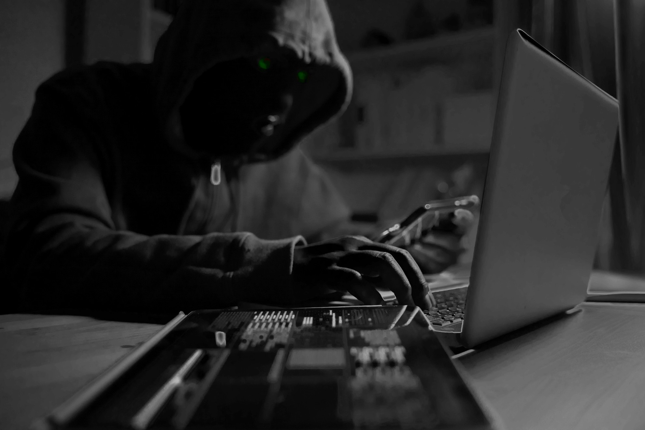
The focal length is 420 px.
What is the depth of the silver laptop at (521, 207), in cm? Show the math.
Endpoints: (546, 49), (455, 347)
Actual span ≈ 30.1 cm
Apparent span = √((546 - 455)² + (347 - 49)²) = 312 px
Depth = focal length × actual span / apparent span = 420 × 30.1 / 312 = 40.5 cm
